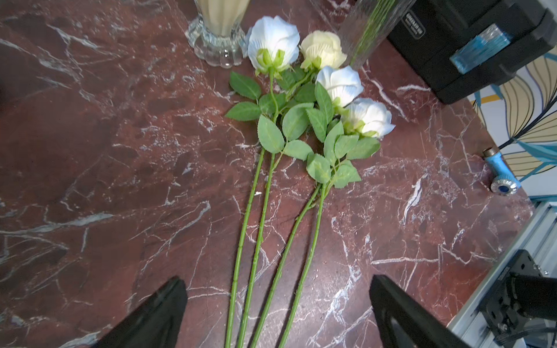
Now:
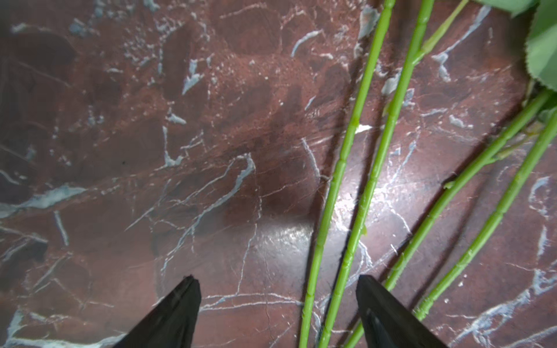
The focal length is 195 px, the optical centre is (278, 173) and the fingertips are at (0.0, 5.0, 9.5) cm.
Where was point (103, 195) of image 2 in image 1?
[123, 219]
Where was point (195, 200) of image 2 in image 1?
[175, 223]
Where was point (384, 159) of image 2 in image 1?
[267, 206]
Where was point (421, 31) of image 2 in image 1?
[273, 162]
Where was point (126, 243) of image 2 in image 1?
[124, 250]
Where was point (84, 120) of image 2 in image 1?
[129, 181]
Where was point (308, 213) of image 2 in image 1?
[235, 231]
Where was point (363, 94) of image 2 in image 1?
[255, 180]
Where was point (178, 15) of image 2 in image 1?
[187, 148]
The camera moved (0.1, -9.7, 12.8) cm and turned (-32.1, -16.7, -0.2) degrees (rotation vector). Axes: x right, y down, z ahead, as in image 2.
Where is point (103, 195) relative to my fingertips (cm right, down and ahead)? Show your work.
In image 1: (123, 219)
Lens distortion: small
Without the rotation = (123, 219) rotated by (32.1, 16.7, 0.2) degrees = (198, 107)
Disparity in x = 198 - 103 = 95 px
Pixels from centre = 198 - 278 = -80 px
Depth = (focal length * move right - pixels from centre * move ahead) / disparity = (195 * 0.1 - (-80) * 12.8) / 95 = (19.5 - (-1024)) / 95 = 1043.5 / 95 = 11.0 cm
Right of the camera = (x - centre x) * depth / focal length = (103 - 278) * 11.0 / 195 = -9.9 cm
Down from the camera = (y - centre y) * depth / focal length = (195 - 173) * 11.0 / 195 = 1.2 cm
From the fingertips = (right, down, depth) - fingertips = (-9.9, 1.2, 11.0) - (0.0, 5.0, 9.5) = (-9.9, -3.8, 1.5) cm
Between the fingers? no
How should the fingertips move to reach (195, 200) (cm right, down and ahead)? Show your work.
In image 1: (175, 223)
Lens distortion: small
Without the rotation = (175, 223) rotated by (32.1, 16.7, 0.2) degrees = (240, 110)
Disparity in y = 110 - 200 = -90 px
Pixels from centre = 110 - 173 = -63 px
Depth = (focal length * move down - pixels from centre * move ahead) / disparity = (195 * (-9.7) - (-63) * 12.8) / (-90) = (-1891.5 - (-806.4)) / (-90) = -1085.1 / (-90) = 12.1 cm
Right of the camera = (x - centre x) * depth / focal length = (195 - 278) * 12.1 / 195 = -5.2 cm
Down from the camera = (y - centre y) * depth / focal length = (200 - 173) * 12.1 / 195 = 1.7 cm
From the fingertips = (right, down, depth) - fingertips = (-5.2, 1.7, 12.1) - (0.0, 5.0, 9.5) = (-5.2, -3.3, 2.6) cm
Between the fingers? no
